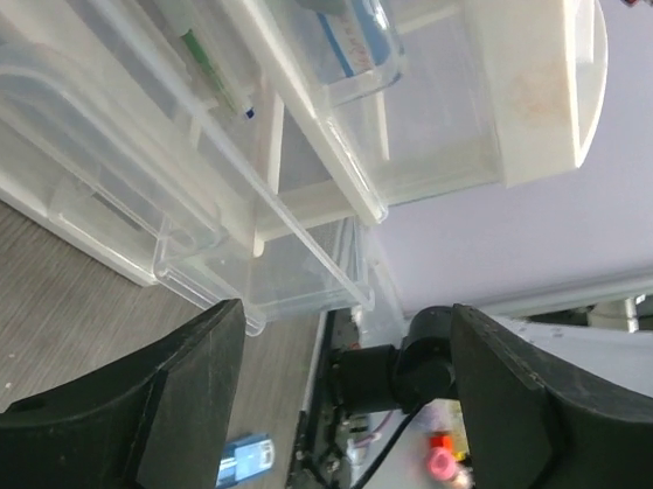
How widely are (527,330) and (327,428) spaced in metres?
0.201

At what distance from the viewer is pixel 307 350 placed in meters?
0.471

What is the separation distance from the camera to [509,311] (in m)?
0.818

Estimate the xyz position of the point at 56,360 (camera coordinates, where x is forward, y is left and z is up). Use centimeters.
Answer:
(22.6, 11.8, -5.1)

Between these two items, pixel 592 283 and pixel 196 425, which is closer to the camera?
pixel 196 425

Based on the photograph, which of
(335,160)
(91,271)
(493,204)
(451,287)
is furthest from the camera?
(451,287)

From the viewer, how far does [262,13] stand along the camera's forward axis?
164mm

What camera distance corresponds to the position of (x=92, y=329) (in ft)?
0.812

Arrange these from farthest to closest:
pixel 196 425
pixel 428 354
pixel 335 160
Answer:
1. pixel 428 354
2. pixel 335 160
3. pixel 196 425

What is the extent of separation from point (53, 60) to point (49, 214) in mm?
94

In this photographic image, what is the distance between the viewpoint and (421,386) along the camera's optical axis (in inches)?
17.07

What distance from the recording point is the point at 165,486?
87 mm

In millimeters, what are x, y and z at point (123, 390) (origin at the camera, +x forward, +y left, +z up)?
(81, 32, -23)

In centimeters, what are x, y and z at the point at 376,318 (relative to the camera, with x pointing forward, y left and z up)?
(69.6, -7.1, -10.2)

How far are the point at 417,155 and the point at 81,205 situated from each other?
0.165 m

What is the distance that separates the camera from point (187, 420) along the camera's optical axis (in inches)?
3.86

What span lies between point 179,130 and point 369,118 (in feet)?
0.266

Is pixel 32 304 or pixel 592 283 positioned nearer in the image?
pixel 32 304

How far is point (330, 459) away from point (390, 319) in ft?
1.150

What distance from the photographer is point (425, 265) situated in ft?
2.671

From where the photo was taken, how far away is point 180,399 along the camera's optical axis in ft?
0.308

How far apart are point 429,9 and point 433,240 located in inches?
25.28

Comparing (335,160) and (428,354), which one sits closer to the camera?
(335,160)
